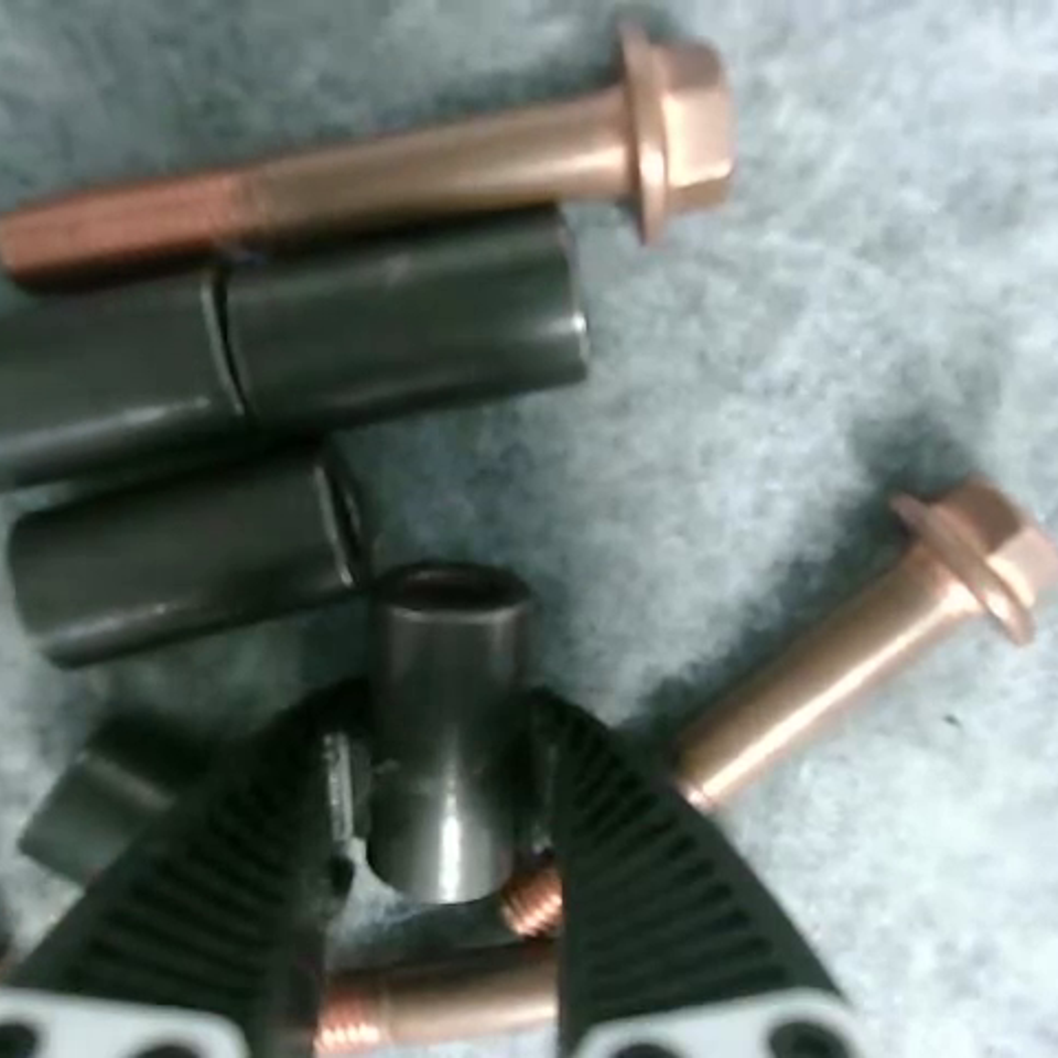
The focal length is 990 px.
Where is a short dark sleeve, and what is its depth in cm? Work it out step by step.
Position in the image: (441, 697)
Edges: (455, 563), (455, 902)
Size in the image = 902 − 563 = 339 px
True size ≈ 3.6 cm
Distance = focal length × true size ÷ size in the image = 990 × 3.6 ÷ 339 = 10.5 cm
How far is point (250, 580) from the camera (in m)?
0.098
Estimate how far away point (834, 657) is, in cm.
10.6
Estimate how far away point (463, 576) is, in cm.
10.8
